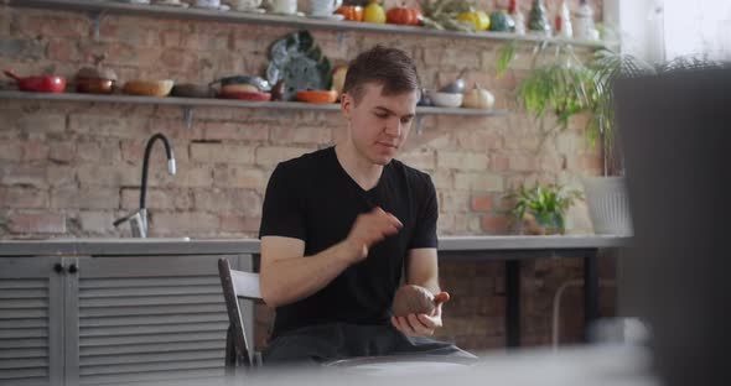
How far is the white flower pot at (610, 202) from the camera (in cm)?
371.5
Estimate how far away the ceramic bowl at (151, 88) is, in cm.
345.1
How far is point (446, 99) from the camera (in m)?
3.910
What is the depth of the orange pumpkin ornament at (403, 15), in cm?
388.1
